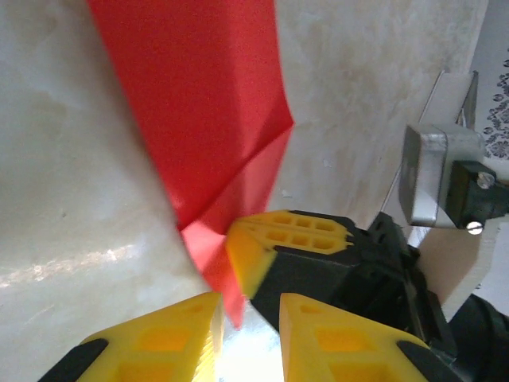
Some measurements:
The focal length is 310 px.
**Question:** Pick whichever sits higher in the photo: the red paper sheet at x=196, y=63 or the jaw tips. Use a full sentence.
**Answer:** In the photo, the red paper sheet at x=196, y=63 appears higher than the jaw tips.

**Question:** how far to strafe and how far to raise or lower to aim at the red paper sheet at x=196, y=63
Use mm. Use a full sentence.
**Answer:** The alignment correction needed for the red paper sheet in the gripper's own frame is 25 mm left and 63 mm up.

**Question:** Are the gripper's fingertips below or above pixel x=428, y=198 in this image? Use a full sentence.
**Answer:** The gripper's fingertips appear below pixel x=428, y=198 in the image.

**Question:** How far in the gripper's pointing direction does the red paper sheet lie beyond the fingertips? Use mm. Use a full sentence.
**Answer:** The approach-axis offset between the TCP and the red paper sheet is 79 mm.

